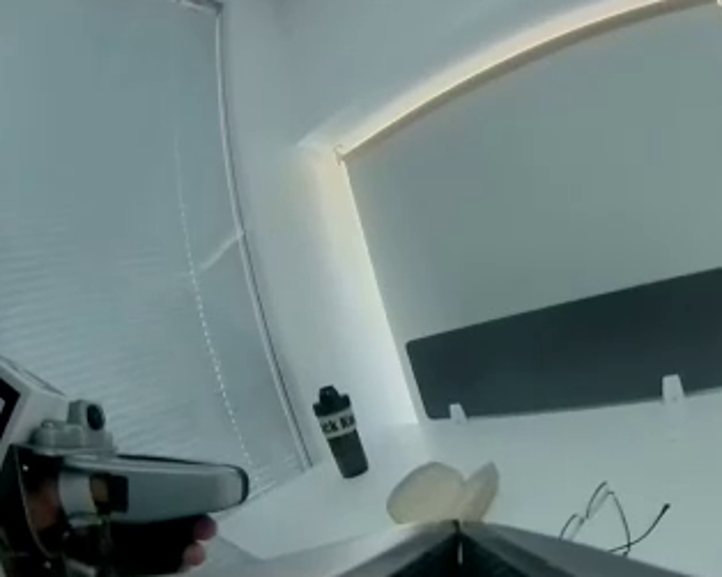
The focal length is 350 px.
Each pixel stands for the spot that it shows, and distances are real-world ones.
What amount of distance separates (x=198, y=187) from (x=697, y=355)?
130.0 centimetres

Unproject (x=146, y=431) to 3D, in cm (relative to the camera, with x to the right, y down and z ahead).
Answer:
(-51.5, 30.3, 74.9)

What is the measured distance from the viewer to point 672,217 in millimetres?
617

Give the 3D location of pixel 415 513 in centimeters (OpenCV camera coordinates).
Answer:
(6.4, 32.5, 43.5)

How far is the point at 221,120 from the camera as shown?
1.119 metres

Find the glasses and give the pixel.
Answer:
[619,513]

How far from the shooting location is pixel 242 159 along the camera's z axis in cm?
111.4

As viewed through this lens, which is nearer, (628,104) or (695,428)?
(695,428)

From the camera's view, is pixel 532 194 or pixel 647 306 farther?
pixel 532 194

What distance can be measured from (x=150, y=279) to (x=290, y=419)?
1.703ft

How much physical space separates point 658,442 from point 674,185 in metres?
0.628

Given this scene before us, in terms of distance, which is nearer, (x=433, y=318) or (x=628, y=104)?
(x=628, y=104)

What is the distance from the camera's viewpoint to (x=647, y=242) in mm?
661

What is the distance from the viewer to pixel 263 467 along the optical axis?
87.4cm

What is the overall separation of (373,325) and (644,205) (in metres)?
0.920

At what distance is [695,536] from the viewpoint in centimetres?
18.7

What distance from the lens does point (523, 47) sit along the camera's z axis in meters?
0.868

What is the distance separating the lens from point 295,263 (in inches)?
44.24
